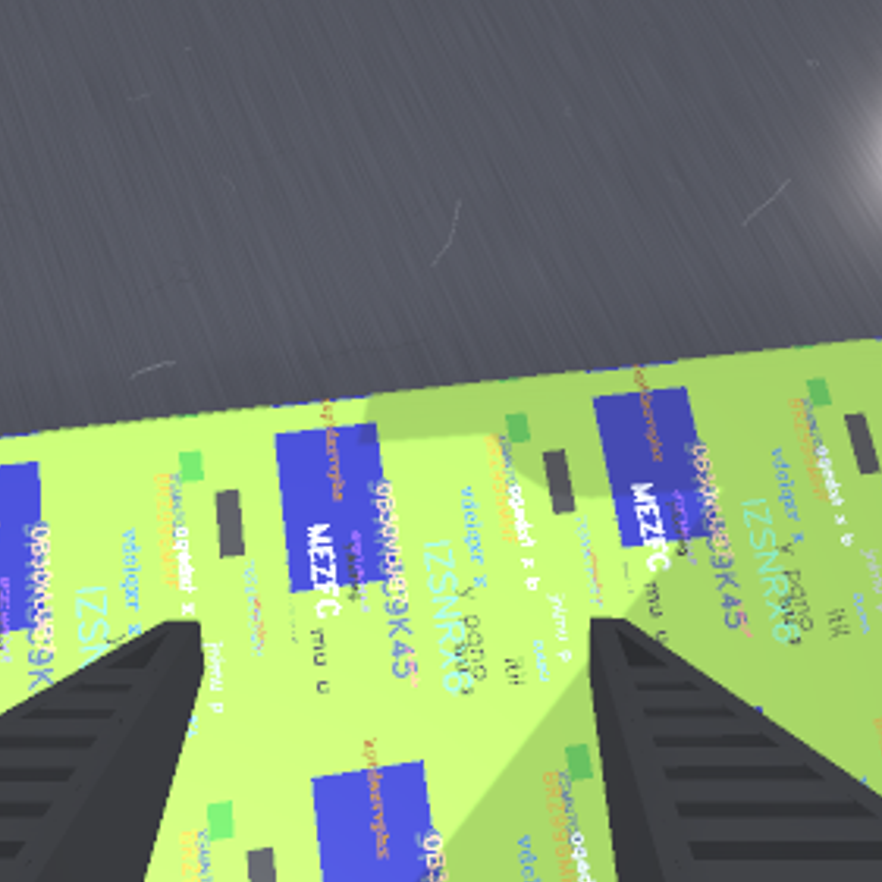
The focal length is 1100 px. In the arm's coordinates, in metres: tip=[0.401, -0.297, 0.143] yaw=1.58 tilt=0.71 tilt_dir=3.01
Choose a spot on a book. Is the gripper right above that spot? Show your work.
Book: pixel (412, 648)
Where the gripper would land if lowered vertically: (373, 694)
Gap right in the picture ~ 0.008 m
Gap up in the picture ~ 0.009 m
Picture right, in the arm's axes = (cos(yaw), sin(yaw)) = (cos(1.58), sin(1.58)) = (-0.009, 1.000)
Picture up, in the arm's axes = (-sin(yaw), cos(yaw)) = (-1.000, -0.009)
Move = gap right * picture right + gap up * picture up = 0.008 * (-0.009, 1.000) + 0.009 * (-1.000, -0.009) = (-0.009, 0.008) m
New position = tip + move = (0.401, -0.297) + (-0.009, 0.008) = (0.392, -0.289) m
Distance to move = sqrt((-0.009)**2 + 0.008**2) = 0.012 m
Lined up (within 0.02 m)? 0.012 < 0.02, so yes
